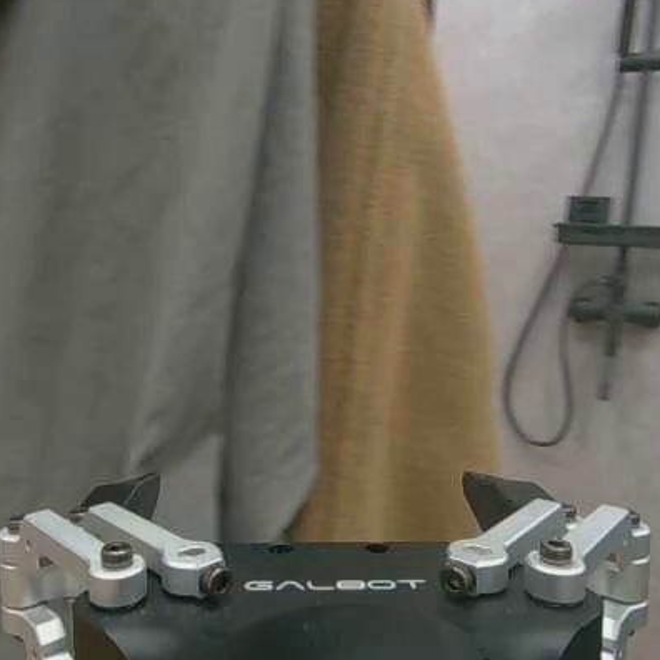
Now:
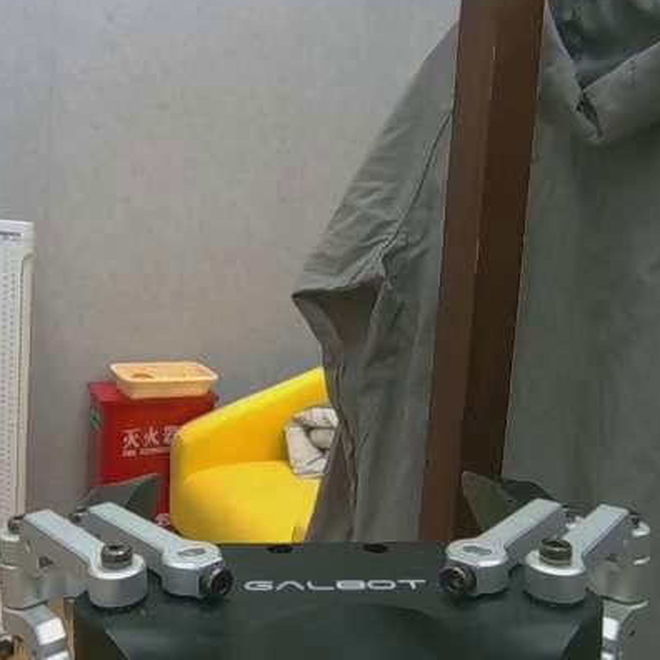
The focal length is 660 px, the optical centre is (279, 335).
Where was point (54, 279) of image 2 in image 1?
out of view
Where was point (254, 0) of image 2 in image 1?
out of view
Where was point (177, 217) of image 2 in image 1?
out of view
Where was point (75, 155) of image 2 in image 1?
out of view
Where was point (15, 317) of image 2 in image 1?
out of view
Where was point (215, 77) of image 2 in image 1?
out of view
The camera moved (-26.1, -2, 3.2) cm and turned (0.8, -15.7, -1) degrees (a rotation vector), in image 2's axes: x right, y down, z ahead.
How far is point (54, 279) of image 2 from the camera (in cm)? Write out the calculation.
Same point in image 1: out of view, so can't triangulate
Depth by eye ≈ 177.3 cm
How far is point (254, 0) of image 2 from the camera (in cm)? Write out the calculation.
Same point in image 1: out of view, so can't triangulate
Depth by eye ≈ 193.9 cm
